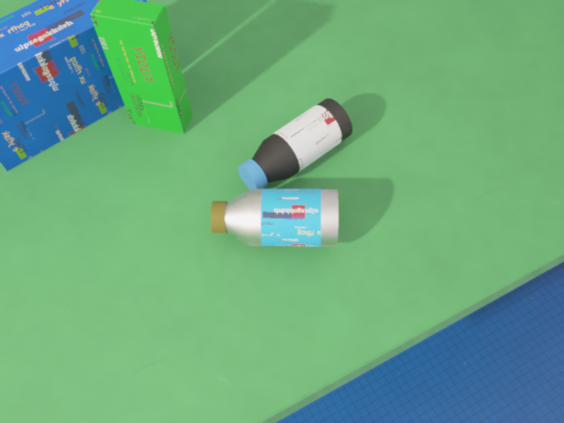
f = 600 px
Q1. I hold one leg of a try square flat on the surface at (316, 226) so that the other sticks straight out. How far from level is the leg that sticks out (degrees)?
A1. 43

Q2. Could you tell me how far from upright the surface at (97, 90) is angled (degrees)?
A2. 0

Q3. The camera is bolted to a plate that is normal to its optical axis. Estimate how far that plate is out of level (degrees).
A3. 32

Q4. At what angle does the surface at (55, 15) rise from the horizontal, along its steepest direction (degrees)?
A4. 0

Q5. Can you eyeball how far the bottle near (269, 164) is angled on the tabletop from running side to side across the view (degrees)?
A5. 39

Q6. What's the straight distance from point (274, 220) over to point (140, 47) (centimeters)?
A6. 20.1

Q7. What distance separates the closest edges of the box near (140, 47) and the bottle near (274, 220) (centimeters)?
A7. 11.4

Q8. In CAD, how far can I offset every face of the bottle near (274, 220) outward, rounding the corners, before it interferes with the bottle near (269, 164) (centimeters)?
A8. 0.8

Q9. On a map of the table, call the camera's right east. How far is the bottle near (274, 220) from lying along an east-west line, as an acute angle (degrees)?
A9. 2

